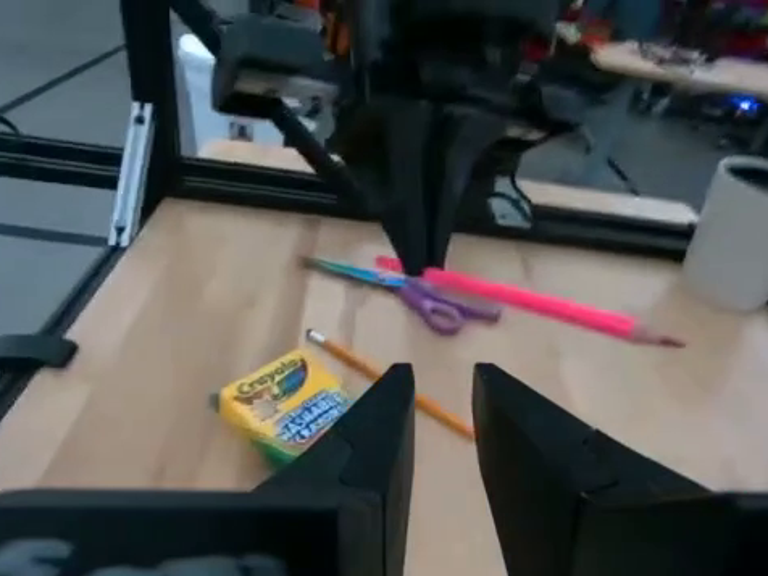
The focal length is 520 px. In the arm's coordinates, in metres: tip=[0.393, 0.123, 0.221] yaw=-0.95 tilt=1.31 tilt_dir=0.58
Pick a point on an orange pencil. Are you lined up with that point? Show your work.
Orange pencil: at (438, 413)
Going straight down, the gripper lands: below the image
Error right in the image: about 0.054 m
Error up in the image: about 0.194 m
Image right, in the arm's axes = (cos(yaw), sin(yaw)) = (cos(-0.95), sin(-0.95)) = (0.582, -0.813)
Image up, in the arm's axes = (-sin(yaw), cos(yaw)) = (0.813, 0.582)
Move = error right * image right + error up * image up = 0.054 * (0.582, -0.813) + 0.194 * (0.813, 0.582) = (0.189, 0.069) m
Target = tip + move = (0.393, 0.123) + (0.189, 0.069) = (0.582, 0.192) m
Distance to move = sqrt(0.189^2 + 0.069^2) = 0.201 m
Lined up (within 0.02 m)? 0.201 >= 0.02, so no
